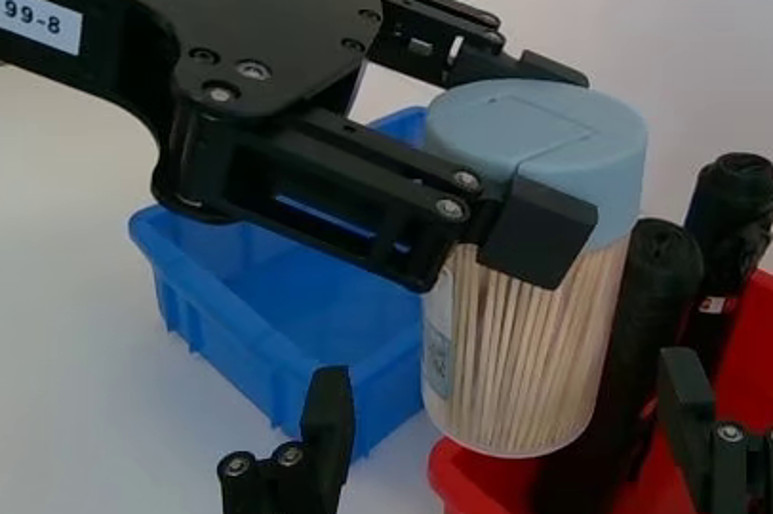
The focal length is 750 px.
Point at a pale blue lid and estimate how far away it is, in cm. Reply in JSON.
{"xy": [560, 136], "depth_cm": 15.7}
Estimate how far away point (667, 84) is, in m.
0.564
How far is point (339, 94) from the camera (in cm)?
14.6
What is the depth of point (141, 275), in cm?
47.0
